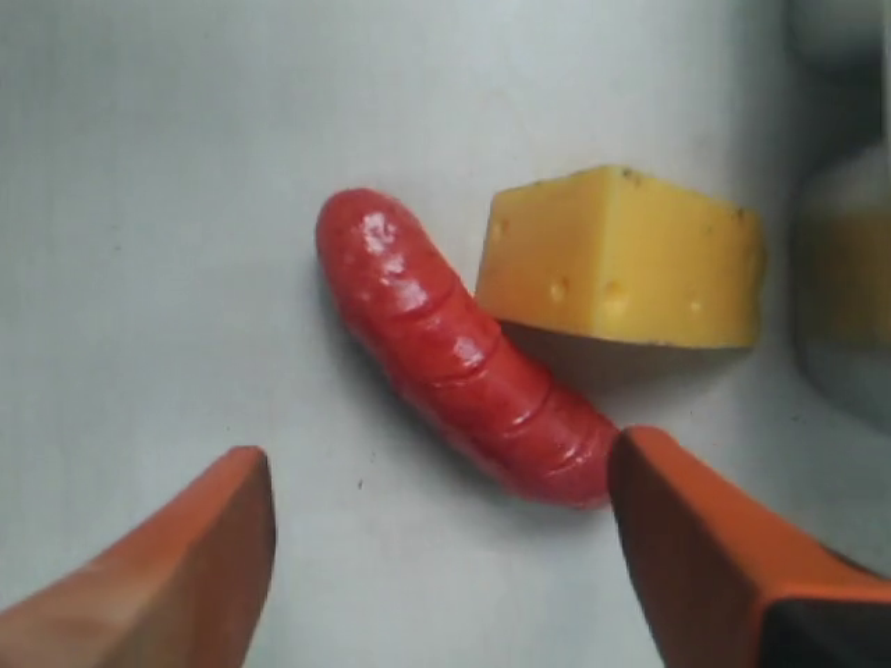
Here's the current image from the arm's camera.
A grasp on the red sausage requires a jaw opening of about 2.7 cm.
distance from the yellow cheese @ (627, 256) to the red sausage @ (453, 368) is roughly 4.3 cm
